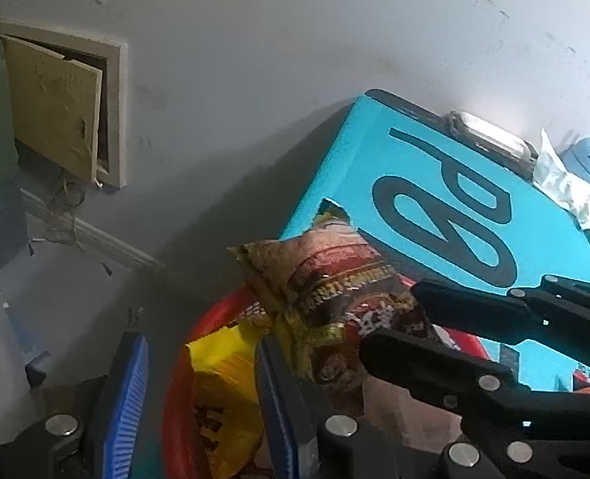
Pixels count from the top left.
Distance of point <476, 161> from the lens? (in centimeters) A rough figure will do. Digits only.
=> 49
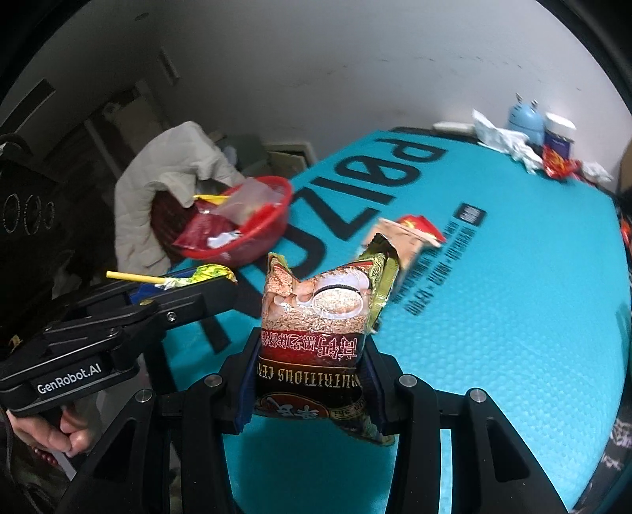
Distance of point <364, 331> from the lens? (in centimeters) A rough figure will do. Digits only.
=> 9
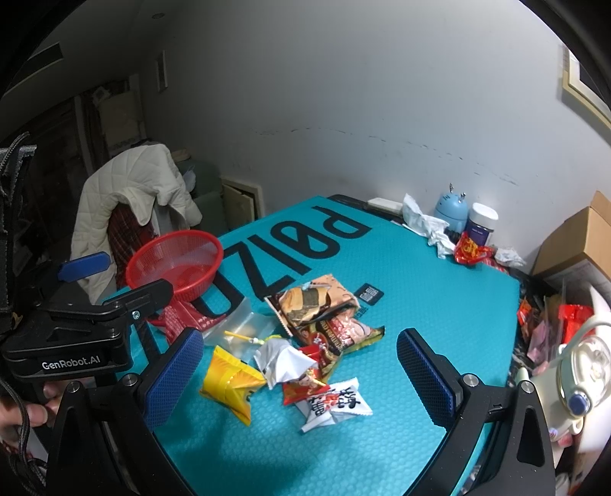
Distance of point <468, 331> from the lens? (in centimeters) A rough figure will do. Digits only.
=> 27
